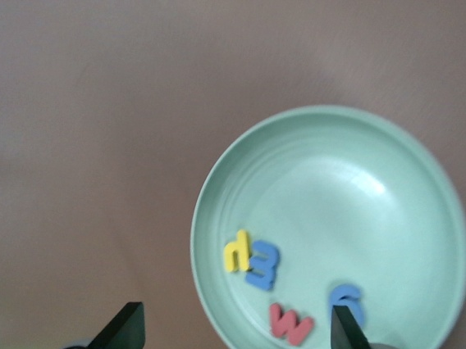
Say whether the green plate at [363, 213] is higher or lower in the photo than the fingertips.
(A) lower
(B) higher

B

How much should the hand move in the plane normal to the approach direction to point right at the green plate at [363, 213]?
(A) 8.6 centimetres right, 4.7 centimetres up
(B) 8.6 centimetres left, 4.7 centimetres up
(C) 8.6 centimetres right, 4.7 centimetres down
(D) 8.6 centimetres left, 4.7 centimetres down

A

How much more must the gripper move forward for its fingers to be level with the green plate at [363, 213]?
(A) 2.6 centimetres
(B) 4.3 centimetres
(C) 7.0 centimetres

C

